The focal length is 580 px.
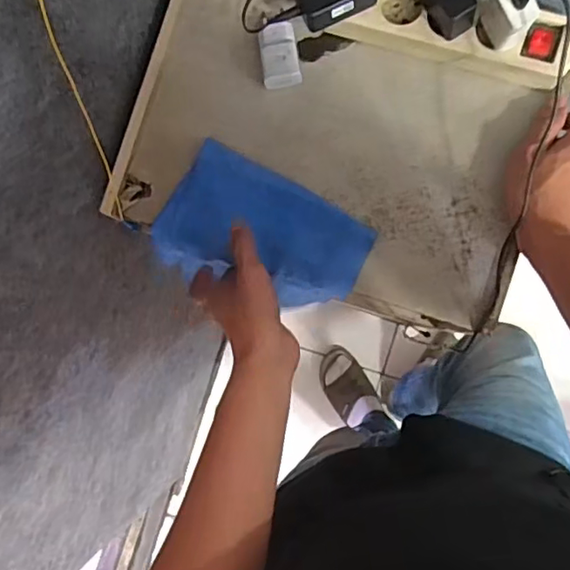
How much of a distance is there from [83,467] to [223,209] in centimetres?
45.7

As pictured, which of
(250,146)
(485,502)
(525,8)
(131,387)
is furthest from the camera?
(131,387)

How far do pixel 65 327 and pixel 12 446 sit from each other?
0.129 m

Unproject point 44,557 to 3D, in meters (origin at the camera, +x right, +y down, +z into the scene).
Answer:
(-0.309, 0.350, 0.744)

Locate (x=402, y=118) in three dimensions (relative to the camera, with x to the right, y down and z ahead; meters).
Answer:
(0.112, -0.159, 0.552)

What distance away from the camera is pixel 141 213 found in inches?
22.87

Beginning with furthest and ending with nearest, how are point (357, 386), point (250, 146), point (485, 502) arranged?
point (357, 386) > point (250, 146) > point (485, 502)

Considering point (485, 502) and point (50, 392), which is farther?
point (50, 392)

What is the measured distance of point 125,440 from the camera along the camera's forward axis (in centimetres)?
92.7

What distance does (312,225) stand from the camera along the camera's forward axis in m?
0.545

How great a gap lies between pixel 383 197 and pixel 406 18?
165mm

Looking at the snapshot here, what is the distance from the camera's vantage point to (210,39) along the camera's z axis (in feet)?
1.900

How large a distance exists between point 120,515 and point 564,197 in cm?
85.8

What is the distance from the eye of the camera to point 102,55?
20.32 inches

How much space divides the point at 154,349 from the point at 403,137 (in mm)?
548

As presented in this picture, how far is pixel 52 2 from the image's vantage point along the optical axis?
42.7cm

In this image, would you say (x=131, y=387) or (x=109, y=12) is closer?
(x=109, y=12)

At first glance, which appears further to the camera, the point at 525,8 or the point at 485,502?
the point at 485,502

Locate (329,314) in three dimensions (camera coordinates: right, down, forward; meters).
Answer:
(0.107, 0.071, 1.407)

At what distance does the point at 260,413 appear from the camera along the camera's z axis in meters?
0.443

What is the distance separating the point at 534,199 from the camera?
0.488 meters

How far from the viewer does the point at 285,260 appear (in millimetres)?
548

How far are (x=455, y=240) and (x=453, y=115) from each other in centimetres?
11.9
